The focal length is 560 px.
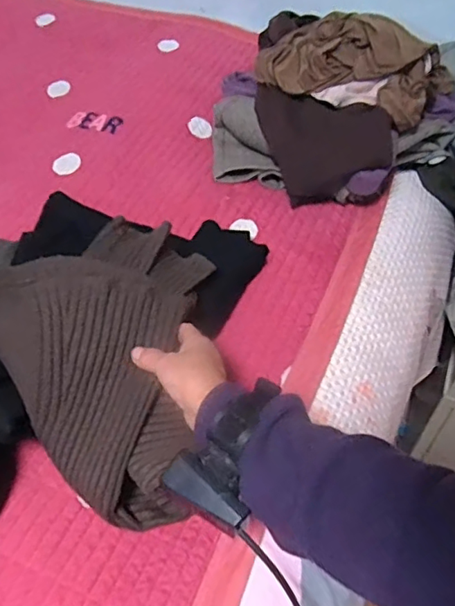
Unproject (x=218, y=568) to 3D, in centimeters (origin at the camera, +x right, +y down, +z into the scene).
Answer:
(-0.8, 22.8, 49.6)

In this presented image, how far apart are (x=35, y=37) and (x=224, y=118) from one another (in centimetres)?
47.6

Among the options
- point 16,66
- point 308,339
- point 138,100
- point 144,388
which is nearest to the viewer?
point 144,388

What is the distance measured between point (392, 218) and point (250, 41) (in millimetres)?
507

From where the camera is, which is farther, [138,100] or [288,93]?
[138,100]

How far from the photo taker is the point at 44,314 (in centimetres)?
51.6

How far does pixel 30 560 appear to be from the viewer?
499 mm

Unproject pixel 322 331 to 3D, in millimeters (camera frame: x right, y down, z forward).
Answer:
(111, 33, 651)

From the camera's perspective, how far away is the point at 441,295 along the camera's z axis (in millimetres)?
823

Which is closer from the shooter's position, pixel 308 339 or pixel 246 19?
pixel 308 339

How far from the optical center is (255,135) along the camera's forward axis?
0.834 metres

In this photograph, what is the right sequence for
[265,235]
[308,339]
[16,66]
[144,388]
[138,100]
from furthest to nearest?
[16,66]
[138,100]
[265,235]
[308,339]
[144,388]

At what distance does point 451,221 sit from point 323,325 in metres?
0.347

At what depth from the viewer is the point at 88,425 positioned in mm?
508

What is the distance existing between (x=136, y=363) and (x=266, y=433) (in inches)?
6.42

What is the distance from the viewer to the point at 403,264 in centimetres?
74.7

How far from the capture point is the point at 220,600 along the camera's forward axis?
1.573 feet

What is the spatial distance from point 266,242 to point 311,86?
0.231 meters

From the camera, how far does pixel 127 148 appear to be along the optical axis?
83.2 centimetres

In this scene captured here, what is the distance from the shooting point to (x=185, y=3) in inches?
44.90

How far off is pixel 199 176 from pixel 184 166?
3.1 cm

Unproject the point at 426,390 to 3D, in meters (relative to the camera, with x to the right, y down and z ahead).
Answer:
(0.487, 0.212, 1.376)

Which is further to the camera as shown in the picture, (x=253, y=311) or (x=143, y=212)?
(x=143, y=212)
